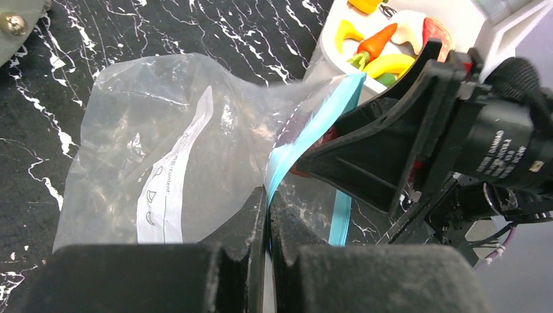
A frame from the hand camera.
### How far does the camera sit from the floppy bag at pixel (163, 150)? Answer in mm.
358

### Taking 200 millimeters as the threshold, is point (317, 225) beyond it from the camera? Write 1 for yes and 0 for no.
1

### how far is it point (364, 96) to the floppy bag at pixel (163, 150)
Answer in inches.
10.2

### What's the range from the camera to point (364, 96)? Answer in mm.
344

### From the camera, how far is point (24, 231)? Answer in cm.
28.3

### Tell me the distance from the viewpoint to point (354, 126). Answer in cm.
25.0

